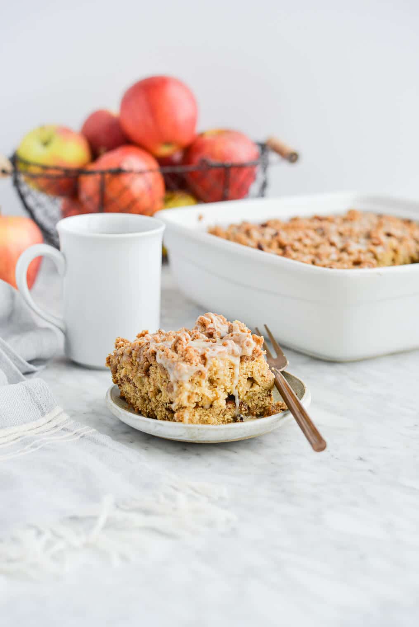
grip width for the red apple at (124, 183) ... 0.08 m
dist the red apple at (124, 183) to the slice of apple coffee cake at (196, 373) ... 0.38 m
the white ceramic mug at (102, 281) grasp width ... 0.11 m
